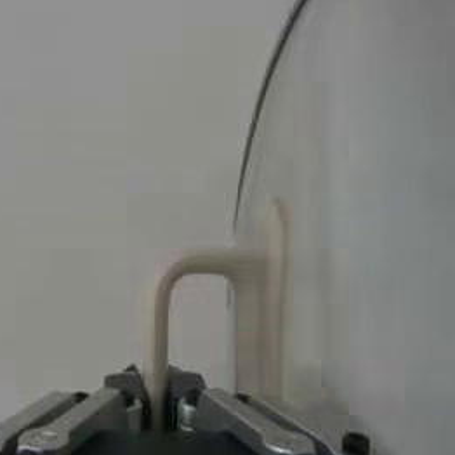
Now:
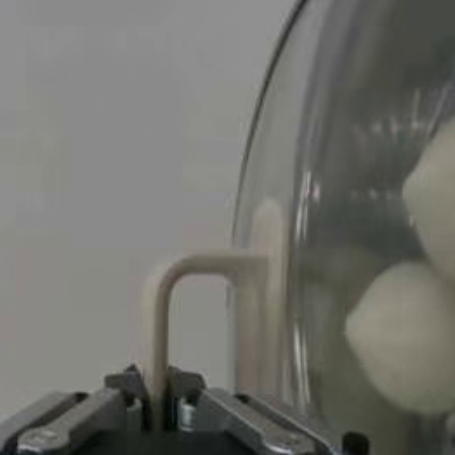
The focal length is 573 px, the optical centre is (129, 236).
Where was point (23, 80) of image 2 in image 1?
out of view
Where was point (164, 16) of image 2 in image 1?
out of view
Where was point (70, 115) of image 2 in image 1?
out of view
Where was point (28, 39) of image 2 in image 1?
out of view
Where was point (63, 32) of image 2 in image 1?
out of view
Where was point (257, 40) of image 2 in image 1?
out of view
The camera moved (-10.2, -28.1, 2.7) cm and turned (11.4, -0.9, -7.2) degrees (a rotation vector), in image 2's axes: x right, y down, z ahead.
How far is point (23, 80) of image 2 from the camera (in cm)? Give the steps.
In image 1: out of view, so can't triangulate
Estimated depth ≈ 50.7 cm
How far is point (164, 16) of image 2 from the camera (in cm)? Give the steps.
In image 1: out of view, so can't triangulate
Estimated depth ≈ 51.0 cm
